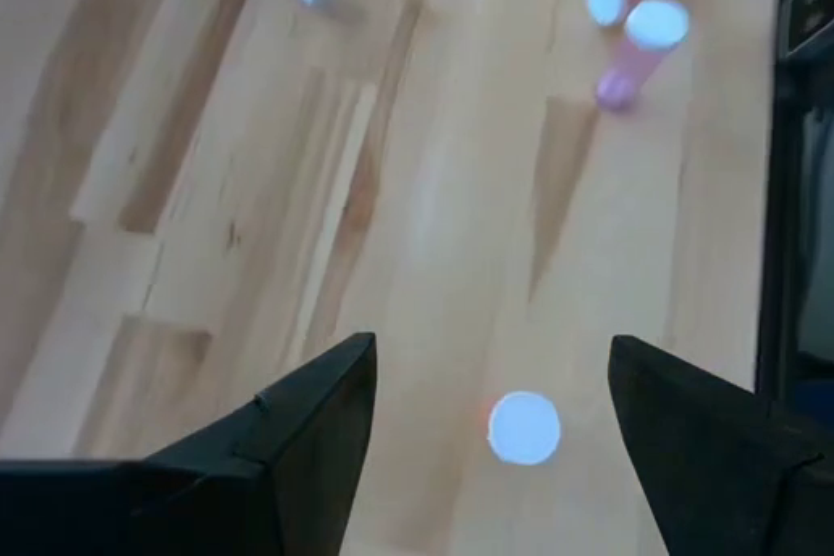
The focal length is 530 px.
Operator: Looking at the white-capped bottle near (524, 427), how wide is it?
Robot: ~2.7 centimeters.
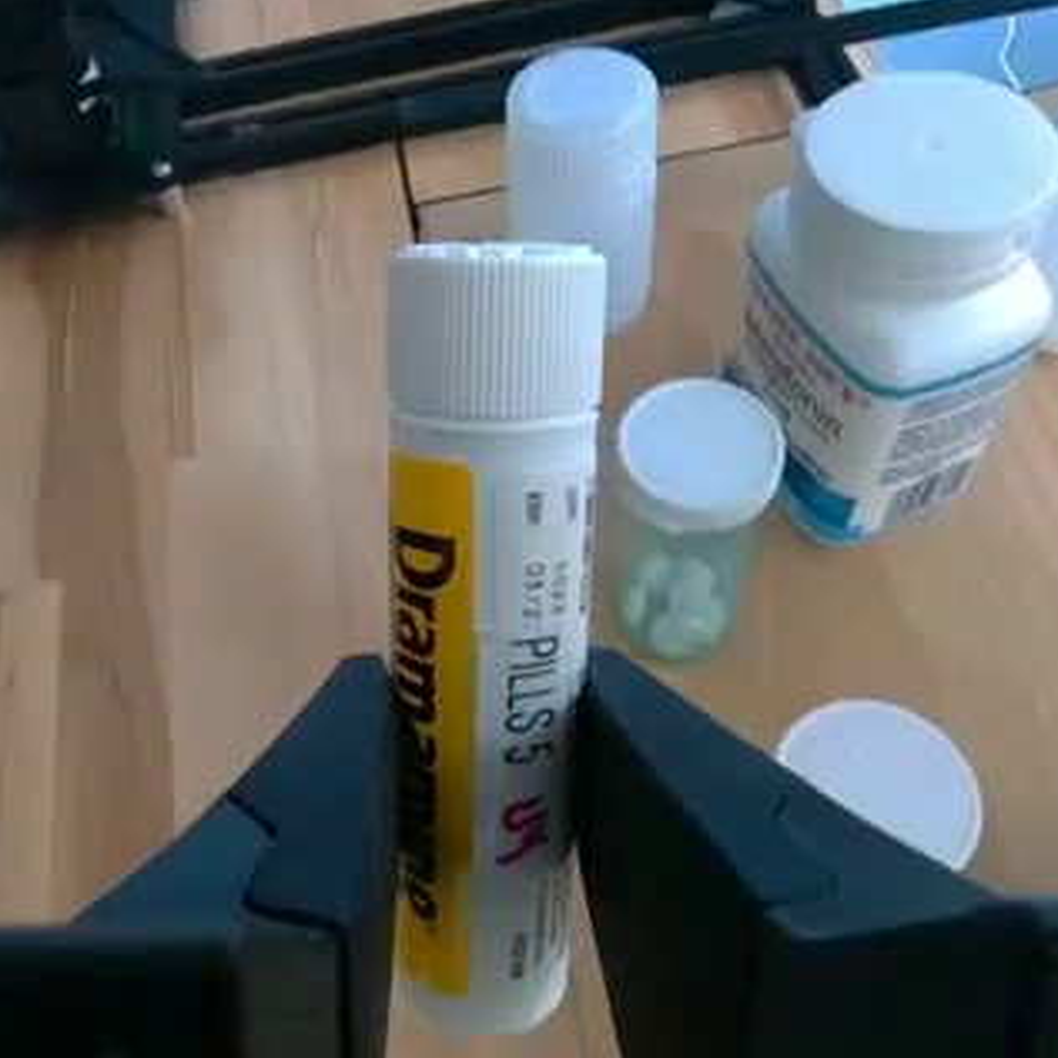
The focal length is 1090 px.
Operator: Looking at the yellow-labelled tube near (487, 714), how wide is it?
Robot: ~1.7 centimeters.
